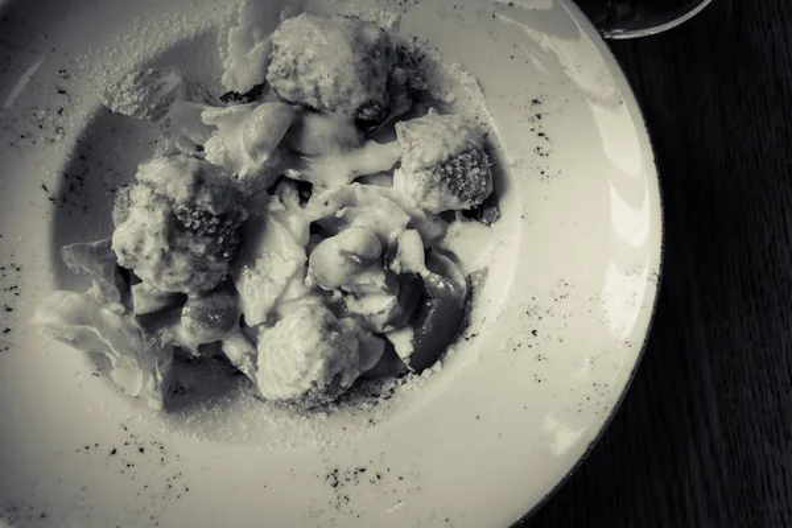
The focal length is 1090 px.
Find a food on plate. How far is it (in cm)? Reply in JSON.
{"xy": [287, 219], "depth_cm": 40.1}
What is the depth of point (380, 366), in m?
0.408
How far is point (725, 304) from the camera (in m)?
0.428
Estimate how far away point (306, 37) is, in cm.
38.6
